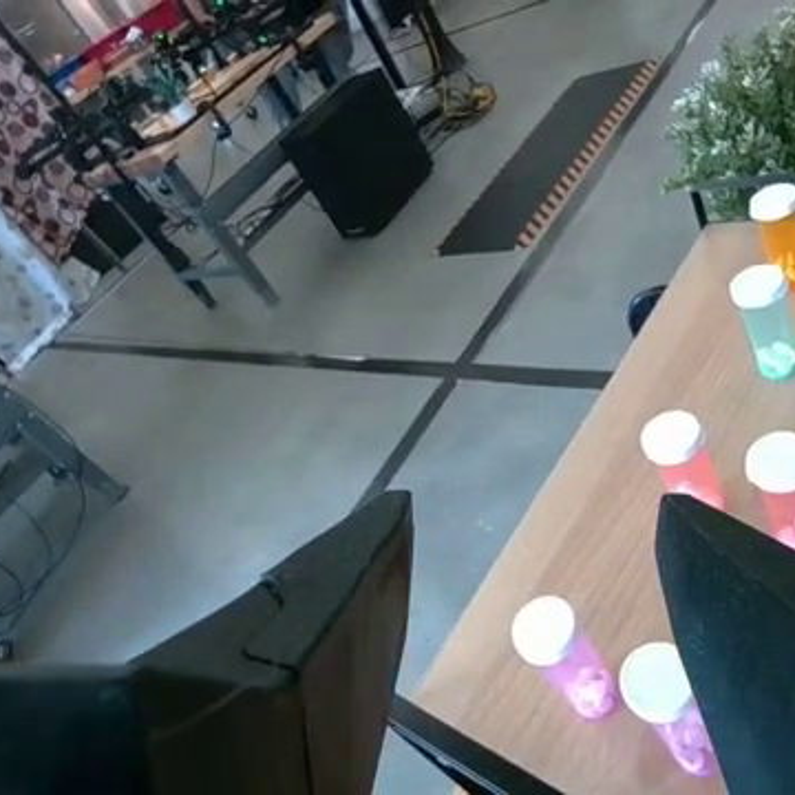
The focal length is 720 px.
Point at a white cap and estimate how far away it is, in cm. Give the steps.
Location: (652, 683)
Opposite edges: (639, 647), (668, 723)
Apparent size = sqrt((668 - 639)^2 + (723 - 647)^2) = 81 px
Actual size: about 2.6 cm
Distance from the camera = focal length * actual size / apparent size = 720 * 2.6 / 81 = 23.1 cm
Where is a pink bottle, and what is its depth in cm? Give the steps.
Location: (555, 650)
Opposite edges: (543, 673), (590, 645)
Apparent size = sqrt((590 - 543)^2 + (673 - 645)^2) = 55 px
Actual size: about 2.2 cm
Distance from the camera = focal length * actual size / apparent size = 720 * 2.2 / 55 = 28.8 cm
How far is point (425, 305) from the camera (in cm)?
280.9
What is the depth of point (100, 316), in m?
4.591
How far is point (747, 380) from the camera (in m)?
0.408
